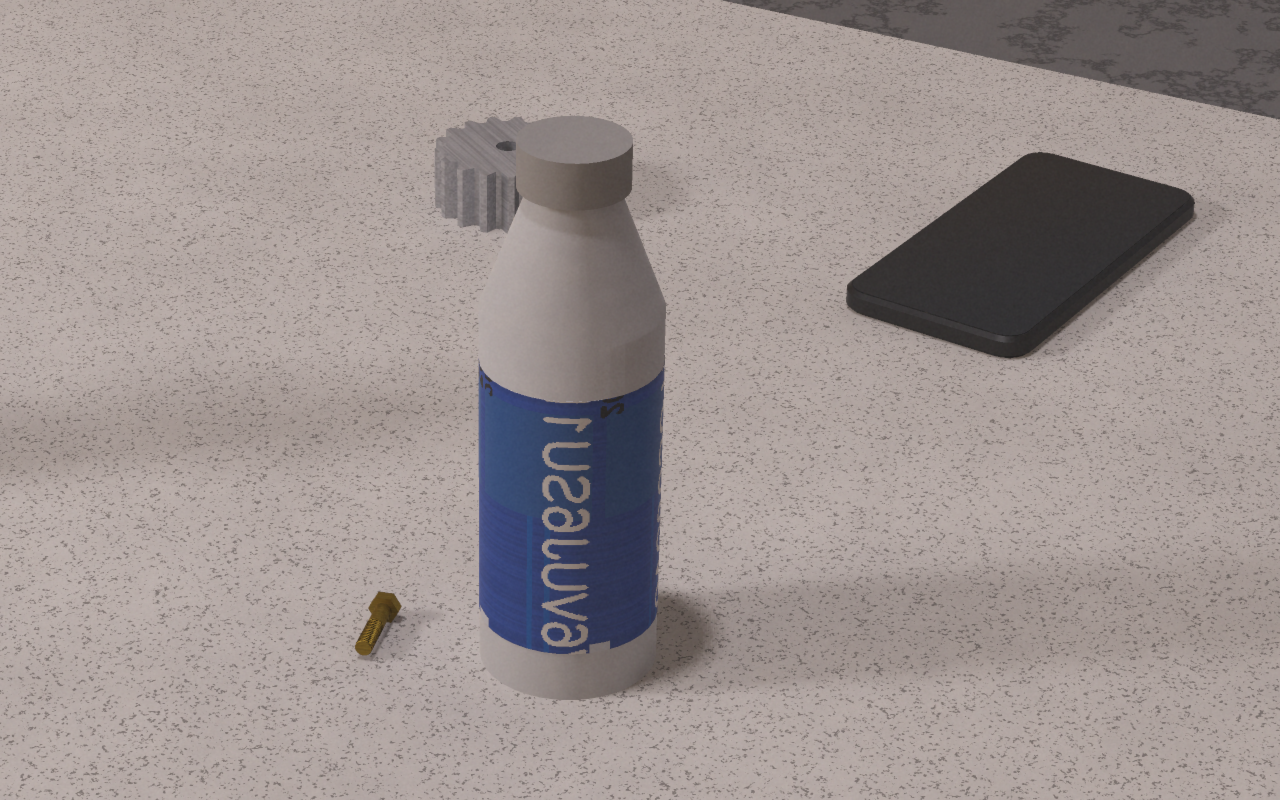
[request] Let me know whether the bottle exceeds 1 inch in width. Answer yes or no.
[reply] Yes
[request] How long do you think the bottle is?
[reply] 6 inches
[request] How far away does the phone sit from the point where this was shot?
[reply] 42 inches
